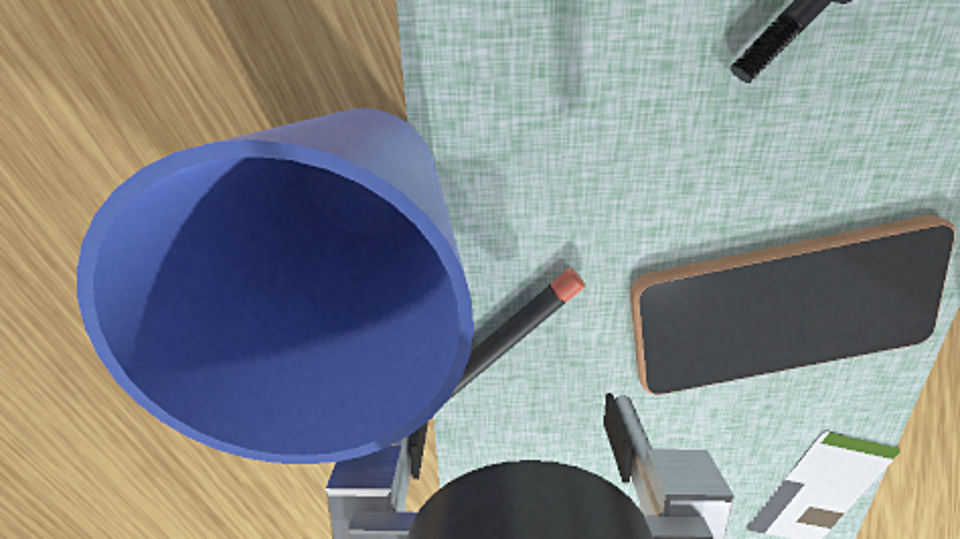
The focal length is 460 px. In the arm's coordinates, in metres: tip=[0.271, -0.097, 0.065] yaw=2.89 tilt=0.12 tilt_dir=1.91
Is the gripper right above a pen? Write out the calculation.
Pen: pixel (521, 325)
Spot straight below the gripper: (499, 306)
Offset right in the picture ≈ 0.009 m
Offset up in the picture ≈ -0.003 m
Picture right, in the arm's axes = (cos(yaw), sin(yaw)) = (cos(2.89), sin(2.89)) = (-0.969, 0.249)
Picture up, in the arm's axes = (-sin(yaw), cos(yaw)) = (-0.249, -0.969)
Move = offset right * picture right + offset up * picture up = 0.009 * (-0.969, 0.249) + (-0.003) * (-0.249, -0.969) = (-0.008, 0.005) m
Goal = tip + move = (0.271, -0.097) + (-0.008, 0.005) = (0.263, -0.092) m
Length of the move = sqrt((-0.008)^2 + 0.005^2) = 0.009 m
Lined up (within 0.02 m)? 0.009 < 0.02, so yes
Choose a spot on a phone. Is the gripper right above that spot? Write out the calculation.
Phone: pixel (790, 304)
Spot straight below the gripper: (499, 306)
Offset right in the picture ≈ 0.134 m
Offset up in the picture ≈ 0.002 m
Picture right, in the arm's axes = (cos(yaw), sin(yaw)) = (cos(2.89), sin(2.89)) = (-0.969, 0.249)
Picture up, in the arm's axes = (-sin(yaw), cos(yaw)) = (-0.249, -0.969)
Move = offset right * picture right + offset up * picture up = 0.134 * (-0.969, 0.249) + 0.002 * (-0.249, -0.969) = (-0.130, 0.031) m
Goal = tip + move = (0.271, -0.097) + (-0.130, 0.031) = (0.141, -0.066) m
Length of the move = sqrt((-0.130)^2 + 0.031^2) = 0.134 m
Lined up (within 0.02 m)? 0.134 >= 0.02, so no
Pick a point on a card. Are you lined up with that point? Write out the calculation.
Card: pixel (823, 487)
Spot straight below the gripper: (499, 306)
Offset right in the picture ≈ 0.195 m
Offset up in the picture ≈ -0.133 m
Picture right, in the arm's axes = (cos(yaw), sin(yaw)) = (cos(2.89), sin(2.89)) = (-0.969, 0.249)
Picture up, in the arm's axes = (-sin(yaw), cos(yaw)) = (-0.249, -0.969)
Move = offset right * picture right + offset up * picture up = 0.195 * (-0.969, 0.249) + (-0.133) * (-0.249, -0.969) = (-0.156, 0.177) m
Goal = tip + move = (0.271, -0.097) + (-0.156, 0.177) = (0.115, 0.080) m
Length of the move = sqrt((-0.156)^2 + 0.177^2) = 0.236 m
Lined up (within 0.02 m)? 0.236 >= 0.02, so no
